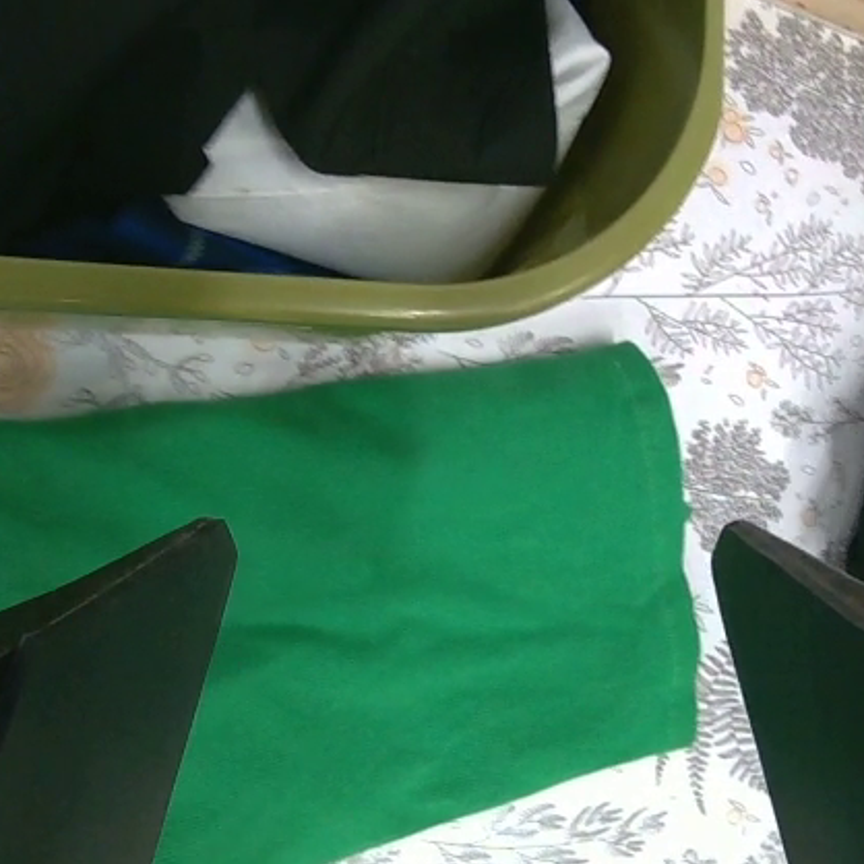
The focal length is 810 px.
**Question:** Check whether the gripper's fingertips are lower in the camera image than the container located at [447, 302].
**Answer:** Yes.

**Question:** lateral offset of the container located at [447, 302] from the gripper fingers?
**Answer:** That's 5 mm left.

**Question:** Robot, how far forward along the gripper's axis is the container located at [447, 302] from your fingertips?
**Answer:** 46 mm from the fingertips.

